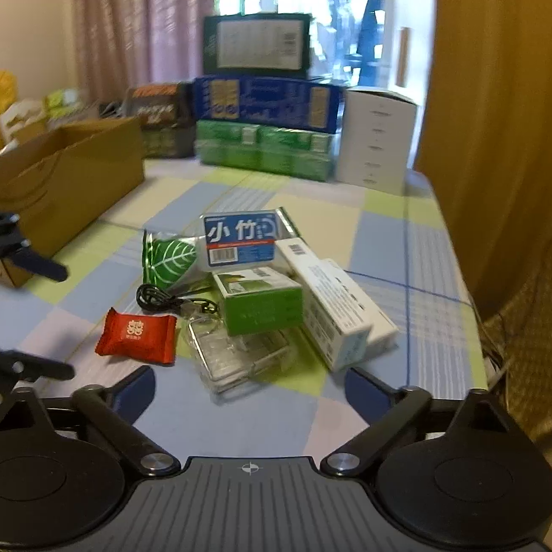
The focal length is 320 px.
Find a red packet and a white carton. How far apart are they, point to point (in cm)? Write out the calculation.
Red packet: pixel (140, 338), depth ~ 25.7 cm
White carton: pixel (339, 325), depth ~ 21.4 cm
Difference in the image plane ~ 15.3 cm
Depth difference = 25.7 - 21.4 = 4.3 cm
Straight-line distance = sqrt(difference in the image plane**2 + depth difference**2) = sqrt(15.3**2 + 4.3**2) = 15.9 cm
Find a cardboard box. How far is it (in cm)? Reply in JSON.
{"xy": [378, 119], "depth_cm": 44.2}
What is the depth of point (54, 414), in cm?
7.2
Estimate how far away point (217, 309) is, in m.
0.295
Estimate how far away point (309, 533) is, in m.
0.040
